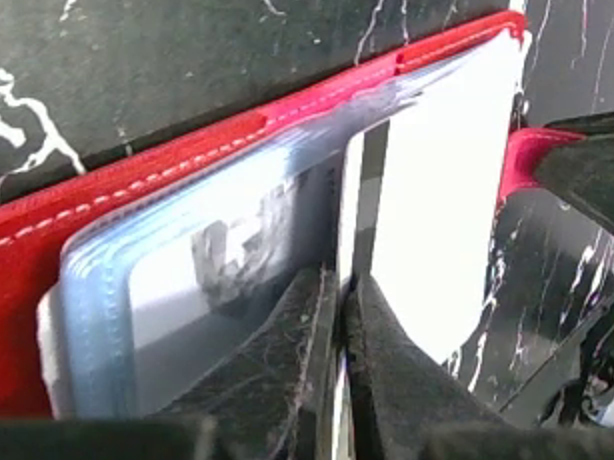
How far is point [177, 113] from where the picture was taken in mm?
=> 120
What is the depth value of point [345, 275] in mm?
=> 148
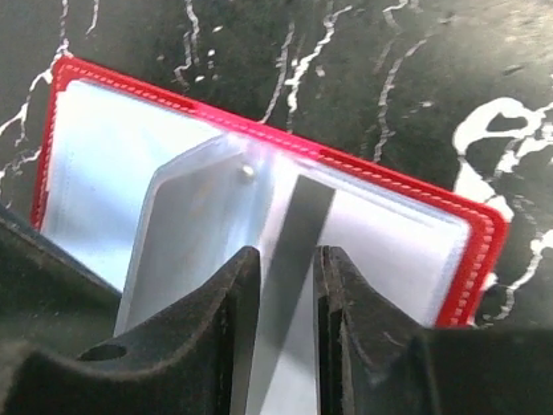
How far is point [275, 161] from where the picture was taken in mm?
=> 164
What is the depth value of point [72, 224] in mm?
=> 189
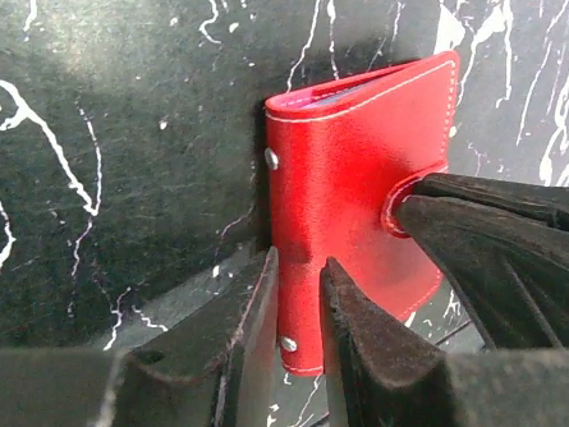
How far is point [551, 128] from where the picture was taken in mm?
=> 282
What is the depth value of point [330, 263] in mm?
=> 133
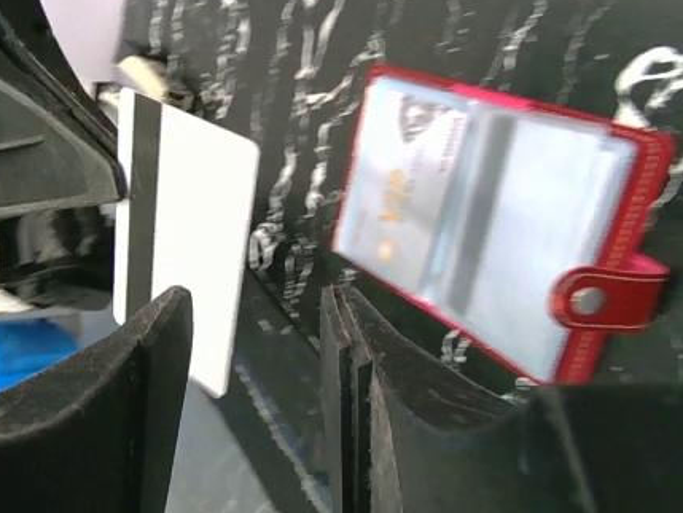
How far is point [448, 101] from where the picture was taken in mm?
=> 278
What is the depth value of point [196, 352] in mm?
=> 194
